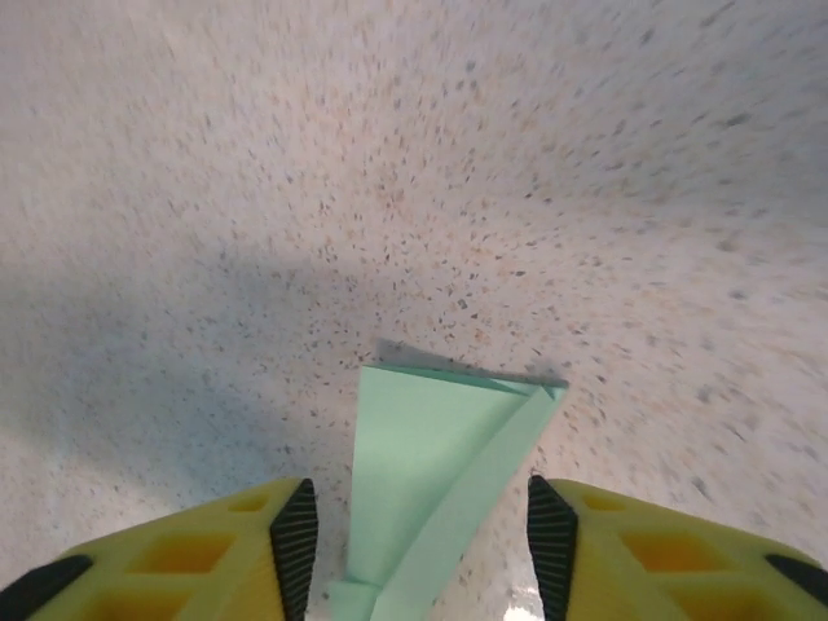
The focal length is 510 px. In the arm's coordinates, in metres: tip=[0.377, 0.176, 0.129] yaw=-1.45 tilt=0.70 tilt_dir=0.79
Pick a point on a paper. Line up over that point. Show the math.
Paper: pixel (421, 479)
Spot straight below the gripper: (563, 422)
Gap right in the image ≈ -0.064 m
Gap up in the image ≈ -0.029 m
Image right, in the arm's axes = (cos(yaw), sin(yaw)) = (cos(-1.45), sin(-1.45)) = (0.121, -0.993)
Image up, in the arm's axes = (-sin(yaw), cos(yaw)) = (0.993, 0.121)
Move = gap right × image right + gap up × image up = -0.064 × (0.121, -0.993) + (-0.029) × (0.993, 0.121) = (-0.037, 0.060) m
New position = tip + move = (0.377, 0.176) + (-0.037, 0.060) = (0.340, 0.236) m
Distance to move = √((-0.037)² + 0.060²) = 0.070 m
Lined up before moving (within 0.02 m)? 0.070 ≥ 0.02, so no
